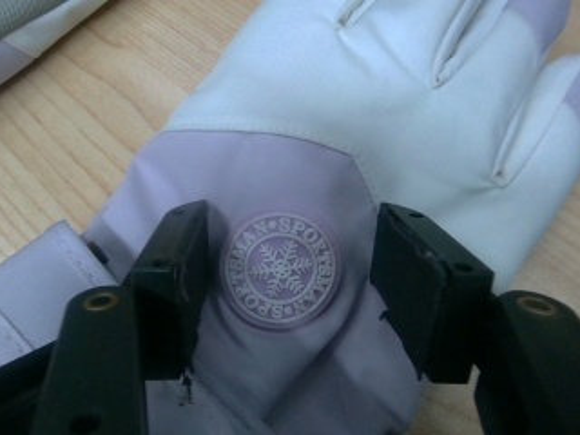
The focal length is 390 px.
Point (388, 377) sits 3.7 in from the camera.
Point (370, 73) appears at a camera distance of 4.8 in.
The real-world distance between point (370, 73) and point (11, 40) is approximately 4.9 in.
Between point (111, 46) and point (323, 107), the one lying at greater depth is point (111, 46).
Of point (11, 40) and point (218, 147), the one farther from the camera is point (11, 40).
